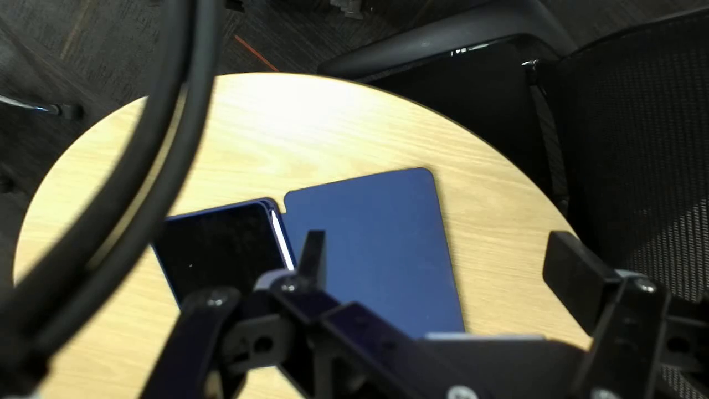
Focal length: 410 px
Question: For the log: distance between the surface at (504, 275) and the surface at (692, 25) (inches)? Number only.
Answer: 12.5

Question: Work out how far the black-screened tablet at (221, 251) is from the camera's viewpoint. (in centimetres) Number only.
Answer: 54.6

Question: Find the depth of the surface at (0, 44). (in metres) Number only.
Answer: 1.342

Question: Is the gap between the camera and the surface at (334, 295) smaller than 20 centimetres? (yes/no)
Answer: no

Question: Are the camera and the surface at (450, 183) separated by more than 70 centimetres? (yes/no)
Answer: no

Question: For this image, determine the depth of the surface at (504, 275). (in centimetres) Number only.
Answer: 52.4

